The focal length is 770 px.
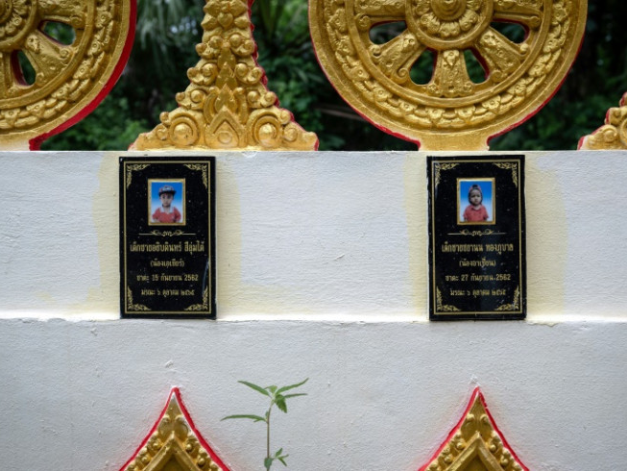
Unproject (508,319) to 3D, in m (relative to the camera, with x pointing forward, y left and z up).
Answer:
(4.01, -1.02, -0.44)

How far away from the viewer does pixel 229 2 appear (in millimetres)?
4208

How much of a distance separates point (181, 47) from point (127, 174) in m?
7.70

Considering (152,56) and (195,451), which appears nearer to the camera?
(195,451)

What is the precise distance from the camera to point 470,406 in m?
3.93

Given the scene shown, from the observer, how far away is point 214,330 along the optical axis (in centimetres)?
408

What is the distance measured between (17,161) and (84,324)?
972 mm

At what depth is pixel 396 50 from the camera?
4.24 metres

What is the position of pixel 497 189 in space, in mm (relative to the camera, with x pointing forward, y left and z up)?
(4030, -965, 239)

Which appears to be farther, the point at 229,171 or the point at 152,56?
the point at 152,56

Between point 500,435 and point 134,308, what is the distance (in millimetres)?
2012

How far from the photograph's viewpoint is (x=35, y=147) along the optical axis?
14.5 ft

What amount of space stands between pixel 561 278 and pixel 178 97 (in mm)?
2263

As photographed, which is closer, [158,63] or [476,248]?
[476,248]

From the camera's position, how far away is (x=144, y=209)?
4.11 metres

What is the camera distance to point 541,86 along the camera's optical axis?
4.22 metres

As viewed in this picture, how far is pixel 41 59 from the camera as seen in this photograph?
4.35 metres

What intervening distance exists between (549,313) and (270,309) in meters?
1.48

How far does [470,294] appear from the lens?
4.03 metres

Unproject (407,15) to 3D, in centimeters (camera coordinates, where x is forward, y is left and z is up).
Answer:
(422, -52, 120)

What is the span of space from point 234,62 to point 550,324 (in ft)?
7.18
